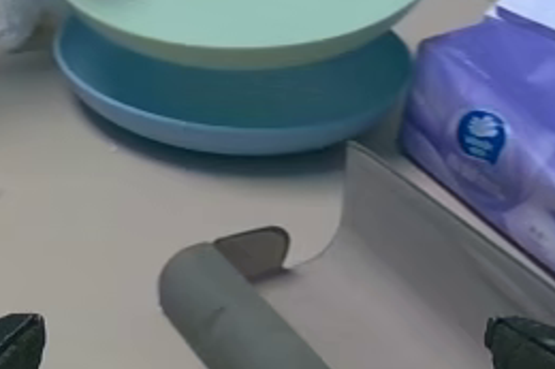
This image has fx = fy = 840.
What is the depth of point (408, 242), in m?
0.297
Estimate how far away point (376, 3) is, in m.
0.410
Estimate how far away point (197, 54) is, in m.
0.363
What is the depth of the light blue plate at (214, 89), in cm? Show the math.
Physical size ~ 15.6 cm
Edges: (71, 82), (401, 99)
Apparent size = sqrt((401 - 71)**2 + (99 - 82)**2) = 330 px
Distance from the camera = focal length * physical size / apparent size = 840 * 15.6 / 330 = 39.7 cm
